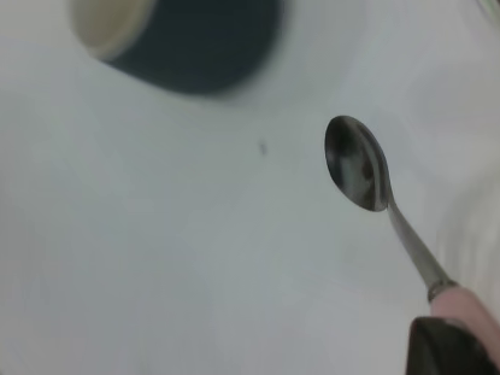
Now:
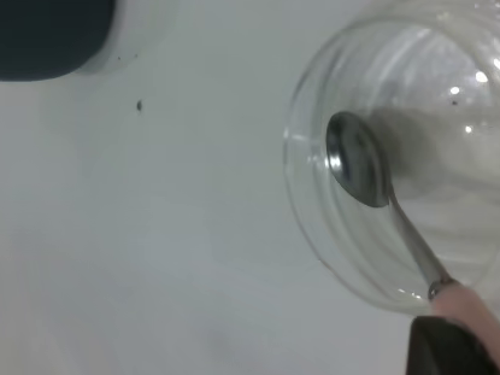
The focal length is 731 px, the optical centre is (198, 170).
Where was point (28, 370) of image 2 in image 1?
[34, 319]
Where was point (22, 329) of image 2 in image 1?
[41, 282]
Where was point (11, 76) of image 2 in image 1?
[171, 88]
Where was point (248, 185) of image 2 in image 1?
[356, 240]
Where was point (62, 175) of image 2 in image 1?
[148, 169]
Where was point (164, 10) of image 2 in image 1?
[318, 83]
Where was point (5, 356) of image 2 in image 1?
[7, 300]
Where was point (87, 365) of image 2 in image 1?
[115, 332]
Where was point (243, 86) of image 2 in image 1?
hidden
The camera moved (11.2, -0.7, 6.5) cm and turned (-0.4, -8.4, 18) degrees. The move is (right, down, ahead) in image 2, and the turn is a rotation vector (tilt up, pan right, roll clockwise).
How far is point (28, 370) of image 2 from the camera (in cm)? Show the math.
In image 1: (34, 319)
Lens distortion: small
Corrected for the turn = (34, 319) rotated by (0.4, 8.4, -18) degrees = (194, 337)
Parallax in x = 194 - 28 = 166 px
Pixels from centre = 194 - 198 = -4 px
Depth = (focal length * move right - pixels from centre * move ahead) / parallax = (731 * 11.2 - (-4) * 6.5) / 166 = (8187.2 - (-26)) / 166 = 8213.2 / 166 = 49.5 cm
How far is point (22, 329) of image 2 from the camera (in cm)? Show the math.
In image 1: (41, 282)
Lens distortion: small
Corrected for the turn = (41, 282) rotated by (0.4, 8.4, -18) degrees = (189, 301)
Parallax in x = 189 - 22 = 167 px
Pixels from centre = 189 - 198 = -9 px
Depth = (focal length * move right - pixels from centre * move ahead) / parallax = (731 * 11.2 - (-9) * 6.5) / 167 = (8187.2 - (-58.5)) / 167 = 8245.7 / 167 = 49.4 cm
